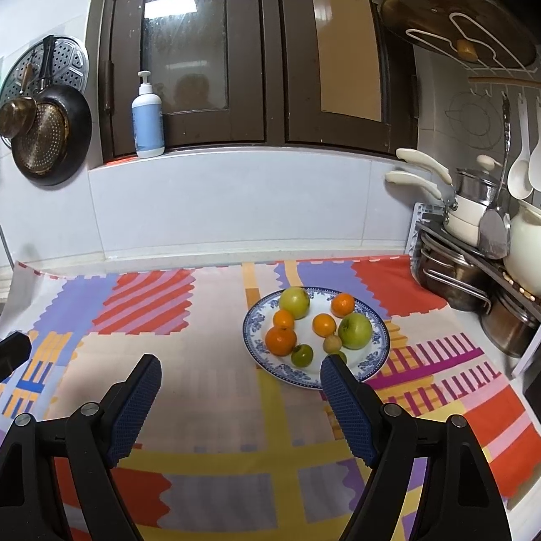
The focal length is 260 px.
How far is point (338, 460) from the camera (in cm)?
19.9
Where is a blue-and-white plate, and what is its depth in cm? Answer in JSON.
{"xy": [365, 361], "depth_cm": 30.0}
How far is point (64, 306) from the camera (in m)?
0.44
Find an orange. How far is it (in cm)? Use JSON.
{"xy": [279, 341], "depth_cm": 31.6}
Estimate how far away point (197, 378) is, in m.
0.30
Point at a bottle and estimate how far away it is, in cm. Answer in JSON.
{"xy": [148, 115], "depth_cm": 38.1}
